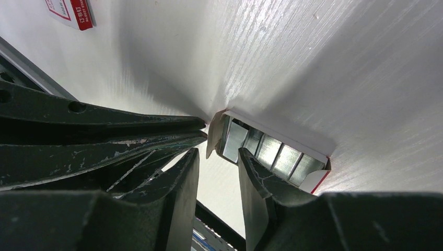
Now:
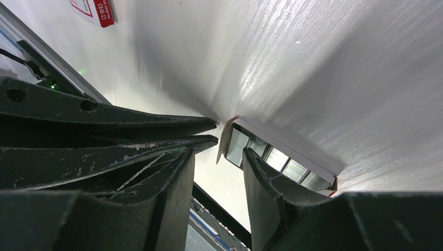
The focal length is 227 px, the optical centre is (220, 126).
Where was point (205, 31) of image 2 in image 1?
[190, 29]
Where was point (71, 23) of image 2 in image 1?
[48, 29]
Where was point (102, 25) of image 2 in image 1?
[81, 29]
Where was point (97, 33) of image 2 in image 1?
[76, 37]
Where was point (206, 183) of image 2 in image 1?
hidden
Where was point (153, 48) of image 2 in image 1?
[137, 50]
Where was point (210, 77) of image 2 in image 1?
[197, 75]
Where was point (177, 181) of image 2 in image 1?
on the gripper
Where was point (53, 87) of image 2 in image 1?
hidden
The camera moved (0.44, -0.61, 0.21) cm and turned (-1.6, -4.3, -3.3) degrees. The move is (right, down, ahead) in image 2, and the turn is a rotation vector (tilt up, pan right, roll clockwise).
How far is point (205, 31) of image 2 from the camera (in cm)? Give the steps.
In image 1: (190, 29)
Lens distortion: small
Corrected for the turn = (190, 29) rotated by (1.6, 4.3, 3.3) degrees = (213, 21)
Shift in y = 21 - 31 = -10 px
Pixels from centre = 21 - 126 = -105 px
Depth = (focal length * move down - pixels from centre * move ahead) / shift = (227 * (-0.61) - (-105) * 0.21) / (-10) = (-138.47 - (-22.05)) / (-10) = -116.42 / (-10) = 11.6 cm
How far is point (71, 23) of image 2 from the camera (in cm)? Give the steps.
In image 1: (48, 29)
Lens distortion: small
Corrected for the turn = (48, 29) rotated by (1.6, 4.3, 3.3) degrees = (77, 18)
Shift in x = 77 - 71 = 6 px, too small to triangulate
Depth by eye ~ 21.4 cm
